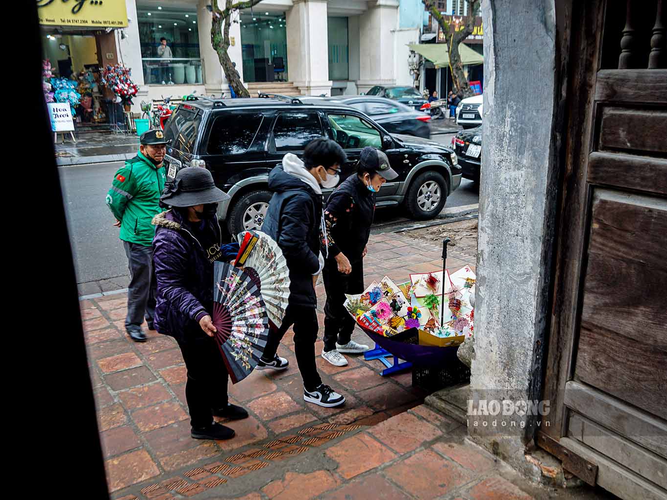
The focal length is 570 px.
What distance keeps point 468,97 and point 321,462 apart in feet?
72.4

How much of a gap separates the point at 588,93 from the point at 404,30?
29171 millimetres

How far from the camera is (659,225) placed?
87.7 inches

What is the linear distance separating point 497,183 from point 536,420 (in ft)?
4.00

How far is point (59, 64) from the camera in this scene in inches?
913

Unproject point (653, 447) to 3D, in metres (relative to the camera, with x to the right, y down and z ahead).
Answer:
(1.33, 0.82, 2.40)

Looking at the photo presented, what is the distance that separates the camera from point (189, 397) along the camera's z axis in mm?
3514

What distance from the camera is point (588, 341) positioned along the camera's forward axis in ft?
8.53

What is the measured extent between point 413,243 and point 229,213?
8.45 ft

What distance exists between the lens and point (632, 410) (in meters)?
2.46

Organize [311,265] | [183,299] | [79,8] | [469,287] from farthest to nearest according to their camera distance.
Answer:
[79,8]
[469,287]
[311,265]
[183,299]

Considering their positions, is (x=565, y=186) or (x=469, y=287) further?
(x=469, y=287)

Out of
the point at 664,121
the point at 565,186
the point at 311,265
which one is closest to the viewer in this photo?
the point at 664,121

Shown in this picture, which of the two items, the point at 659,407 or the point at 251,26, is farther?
the point at 251,26

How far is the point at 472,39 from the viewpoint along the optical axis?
3311cm

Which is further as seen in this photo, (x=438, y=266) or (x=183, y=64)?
(x=183, y=64)

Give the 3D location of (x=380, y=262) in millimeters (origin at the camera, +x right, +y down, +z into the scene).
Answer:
(580, 159, 7122)

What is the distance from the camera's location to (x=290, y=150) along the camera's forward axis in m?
8.06

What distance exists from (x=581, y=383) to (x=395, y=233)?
19.3 ft

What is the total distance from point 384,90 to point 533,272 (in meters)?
22.9

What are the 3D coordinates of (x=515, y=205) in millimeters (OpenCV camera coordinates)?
(872, -212, 2751)

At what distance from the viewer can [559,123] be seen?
2519mm

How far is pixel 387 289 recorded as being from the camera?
4.47m
